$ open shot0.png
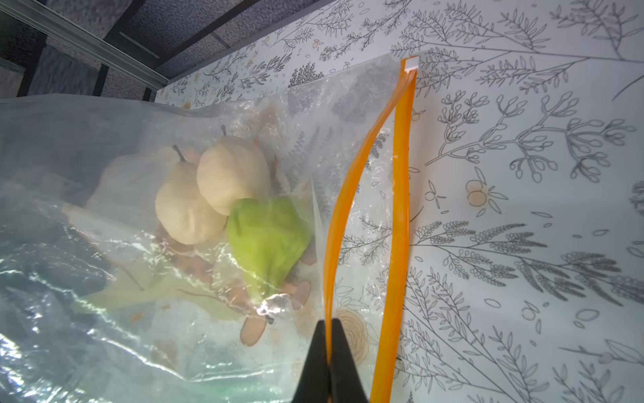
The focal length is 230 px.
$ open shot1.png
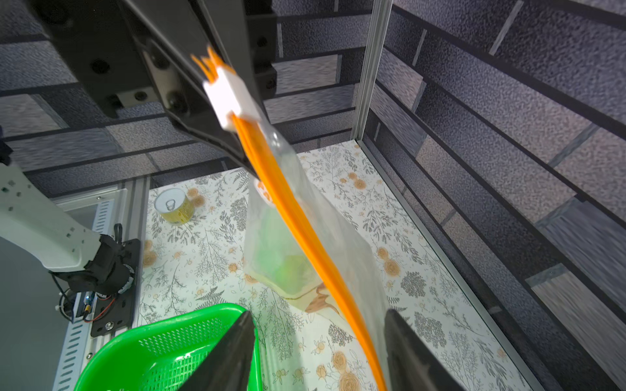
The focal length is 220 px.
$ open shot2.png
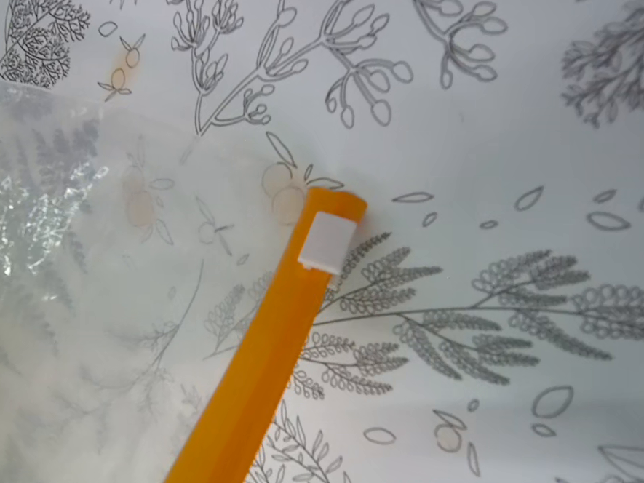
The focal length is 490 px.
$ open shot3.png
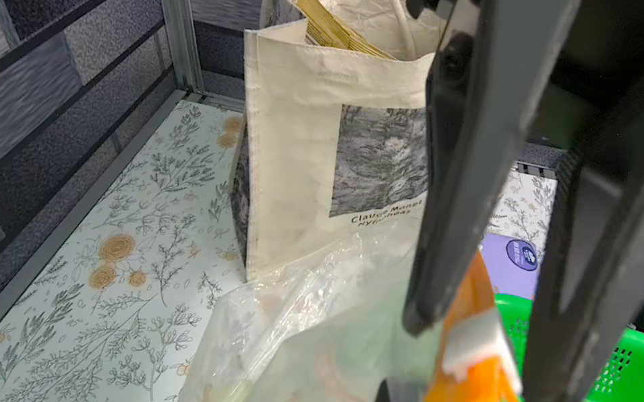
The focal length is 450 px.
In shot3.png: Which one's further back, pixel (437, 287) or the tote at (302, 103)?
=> The tote at (302, 103)
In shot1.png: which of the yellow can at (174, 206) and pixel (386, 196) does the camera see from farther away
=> Pixel (386, 196)
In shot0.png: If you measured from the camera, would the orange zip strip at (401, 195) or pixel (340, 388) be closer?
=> Pixel (340, 388)
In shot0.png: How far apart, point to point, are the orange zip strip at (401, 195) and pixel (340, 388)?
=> ~0.136 metres
